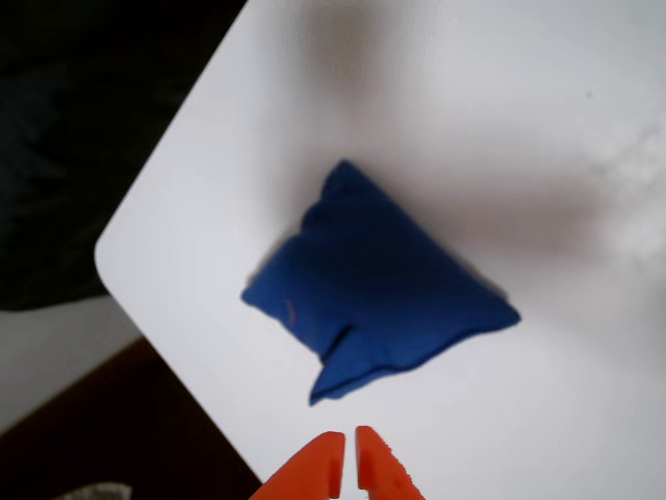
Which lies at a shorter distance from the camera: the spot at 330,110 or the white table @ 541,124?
The white table @ 541,124 is closer.
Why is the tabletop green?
The tabletop isn't green; it is white.
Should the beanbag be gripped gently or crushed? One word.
Gently
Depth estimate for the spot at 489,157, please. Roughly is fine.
Close to 155 mm.
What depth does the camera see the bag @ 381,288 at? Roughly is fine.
172 mm.
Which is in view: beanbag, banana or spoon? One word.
Beanbag
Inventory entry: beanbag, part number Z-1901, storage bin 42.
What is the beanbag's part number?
The beanbag's part number is Z-1901.
